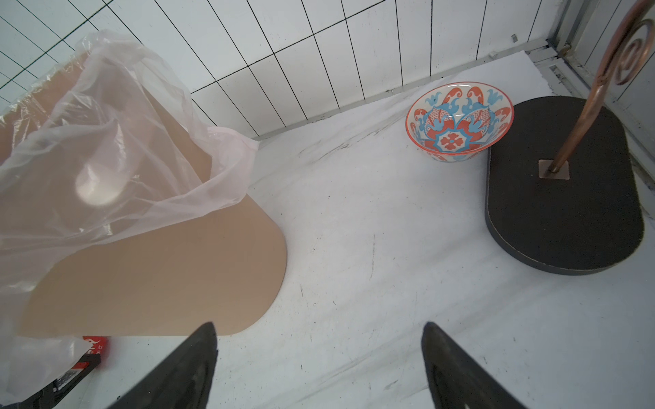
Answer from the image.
- Is the target, the small patterned bowl at column 453, row 124, left or right of where the fingers are?
= right
- Still short of the small patterned bowl at column 453, row 124 after the jaws advance 0.14 m straight ahead? (yes/no)
= Yes.
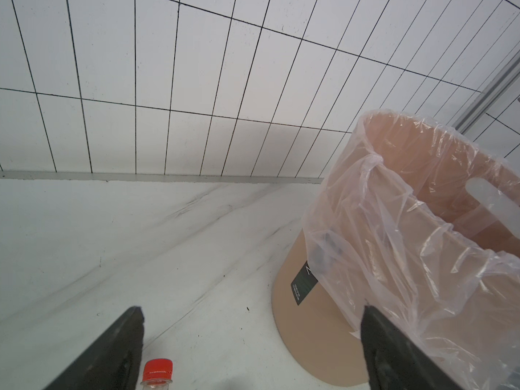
- Is the target, the bottle at column 157, row 367, left or right of where the fingers are?
= left
- Still short of the bottle at column 157, row 367 after the jaws advance 0.1 m straight ahead? (yes/no)
= No.
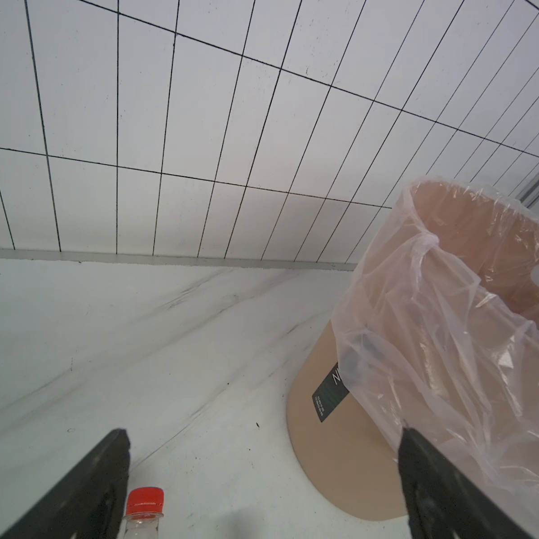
- Is the target, the bottle at column 143, row 513, left or right of where the fingers are?
= left
- Still short of the bottle at column 143, row 513 after the jaws advance 0.2 m straight ahead? (yes/no)
= No.
